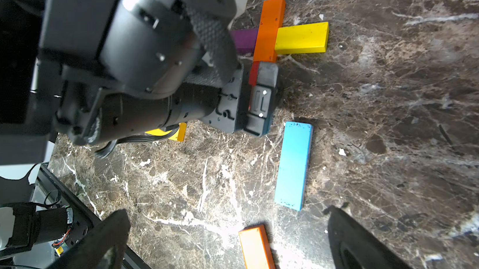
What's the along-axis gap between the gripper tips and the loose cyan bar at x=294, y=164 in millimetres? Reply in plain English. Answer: 106 millimeters in the pointing direction.
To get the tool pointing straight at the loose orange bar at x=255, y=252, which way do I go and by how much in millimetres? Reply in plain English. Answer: The move is 34 millimeters right and 144 millimeters down.
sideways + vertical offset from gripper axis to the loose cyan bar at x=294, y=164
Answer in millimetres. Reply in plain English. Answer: To line the gripper up with the loose cyan bar at x=294, y=164 in its own frame, it should move 76 millimeters right and 61 millimeters down.
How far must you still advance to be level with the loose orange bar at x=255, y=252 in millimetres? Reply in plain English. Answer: 66 millimeters forward.
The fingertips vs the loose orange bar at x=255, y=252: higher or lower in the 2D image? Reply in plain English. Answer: In the 2D image, the fingertips appear higher than the loose orange bar at x=255, y=252.
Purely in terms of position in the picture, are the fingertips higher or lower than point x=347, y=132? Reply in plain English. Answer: The fingertips are lower in the picture.
